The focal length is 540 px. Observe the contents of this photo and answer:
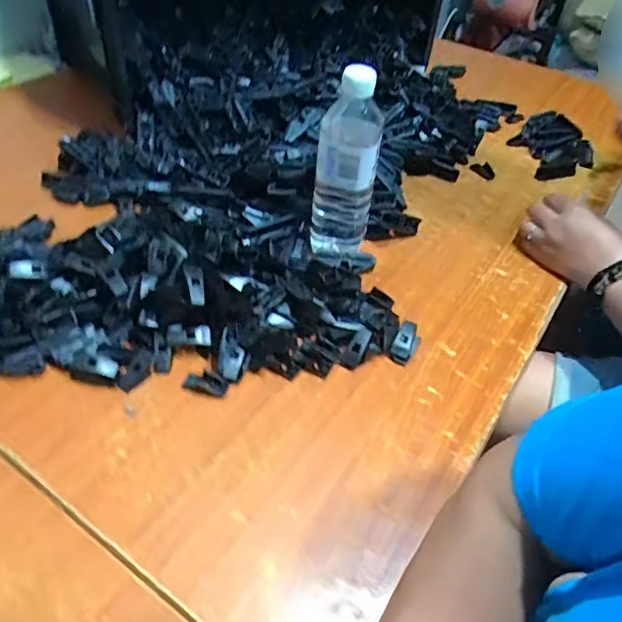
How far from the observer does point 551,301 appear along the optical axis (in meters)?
0.624

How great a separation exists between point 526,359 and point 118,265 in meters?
0.418

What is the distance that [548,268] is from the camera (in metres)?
0.666

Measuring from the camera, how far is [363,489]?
1.426 feet

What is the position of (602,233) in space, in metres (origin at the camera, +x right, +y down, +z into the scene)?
(0.343, -0.091, 0.631)

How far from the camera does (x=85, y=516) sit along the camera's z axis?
0.402m

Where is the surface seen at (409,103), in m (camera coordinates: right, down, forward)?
(0.149, -0.314, 0.811)

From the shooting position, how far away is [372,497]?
430 mm

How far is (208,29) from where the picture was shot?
94.7 cm

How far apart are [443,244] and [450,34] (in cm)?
210.2

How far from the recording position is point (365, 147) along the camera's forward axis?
0.552m

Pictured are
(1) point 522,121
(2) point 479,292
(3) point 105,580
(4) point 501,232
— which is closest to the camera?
(3) point 105,580

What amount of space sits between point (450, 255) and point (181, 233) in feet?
1.094

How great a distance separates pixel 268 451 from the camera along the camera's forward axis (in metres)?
0.455

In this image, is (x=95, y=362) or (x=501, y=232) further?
(x=501, y=232)

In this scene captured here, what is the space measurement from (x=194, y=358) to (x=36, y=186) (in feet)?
1.208

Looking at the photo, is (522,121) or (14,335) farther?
(522,121)

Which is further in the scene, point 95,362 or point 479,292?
point 479,292

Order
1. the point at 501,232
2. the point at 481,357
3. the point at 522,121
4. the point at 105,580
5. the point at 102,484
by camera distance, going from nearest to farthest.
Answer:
the point at 105,580 → the point at 102,484 → the point at 481,357 → the point at 501,232 → the point at 522,121

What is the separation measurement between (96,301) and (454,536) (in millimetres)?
378

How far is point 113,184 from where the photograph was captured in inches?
27.31

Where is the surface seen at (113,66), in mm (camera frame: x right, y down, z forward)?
(-277, -343, 753)

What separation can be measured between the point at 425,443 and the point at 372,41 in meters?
0.801
